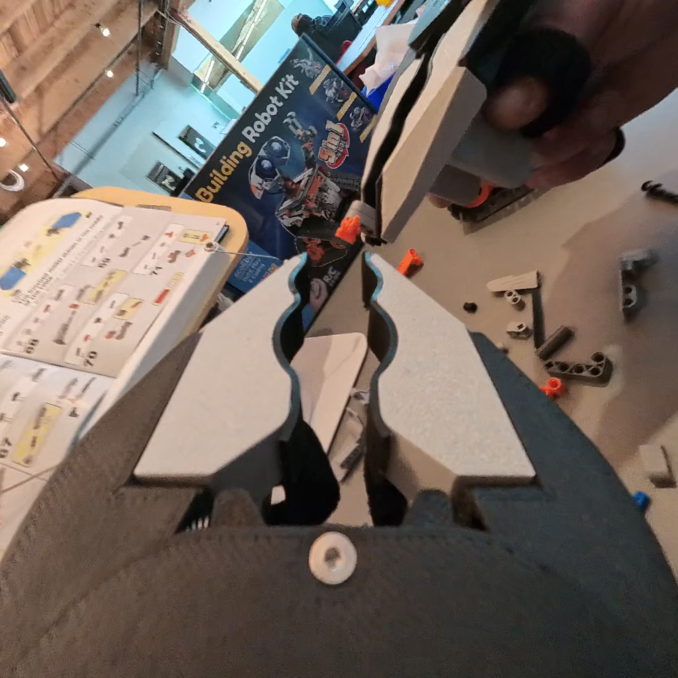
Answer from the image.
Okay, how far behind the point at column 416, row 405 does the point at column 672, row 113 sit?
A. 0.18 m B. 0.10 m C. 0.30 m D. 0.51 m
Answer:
A
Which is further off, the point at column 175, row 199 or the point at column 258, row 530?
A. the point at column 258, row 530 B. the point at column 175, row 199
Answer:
B
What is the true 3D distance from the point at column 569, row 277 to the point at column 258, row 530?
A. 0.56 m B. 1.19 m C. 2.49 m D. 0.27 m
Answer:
D
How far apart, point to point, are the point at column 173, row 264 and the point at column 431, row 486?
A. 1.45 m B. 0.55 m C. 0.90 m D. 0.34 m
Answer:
D
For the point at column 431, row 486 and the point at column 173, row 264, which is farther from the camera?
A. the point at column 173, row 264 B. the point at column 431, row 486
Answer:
A
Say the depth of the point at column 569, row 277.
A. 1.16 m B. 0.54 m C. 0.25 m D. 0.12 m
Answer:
C
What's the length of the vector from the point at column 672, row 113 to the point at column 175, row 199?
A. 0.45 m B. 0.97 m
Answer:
A
